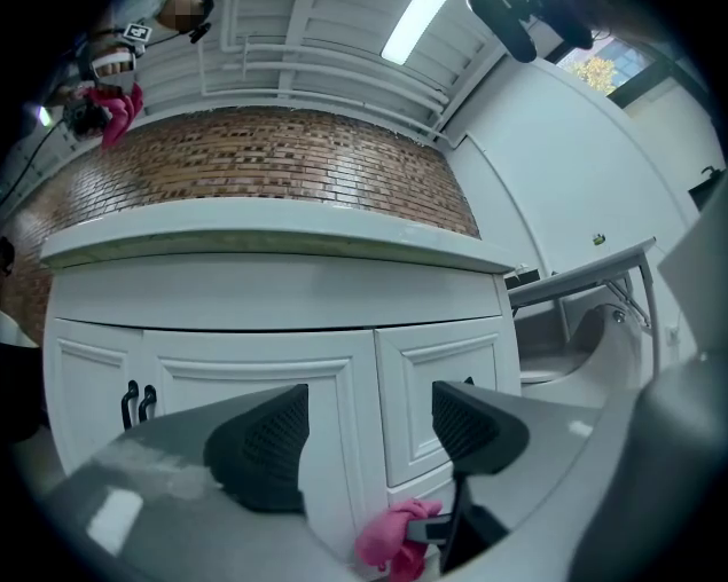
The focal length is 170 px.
| the spot at pixel (310, 242) range from camera (millimeters) | 187 |
| depth to the spot at pixel (378, 414) (millimeters) | 180 |
| viewer distance to the spot at pixel (306, 163) (millimeters) | 891 |
| camera range to the spot at pixel (446, 256) (millimeters) | 243 |
| true distance the spot at pixel (392, 193) to the spot at pixel (362, 163) (millimeters) | 311 |
| the spot at pixel (378, 414) to the spot at pixel (306, 163) straight line (millimeters) | 1223 |
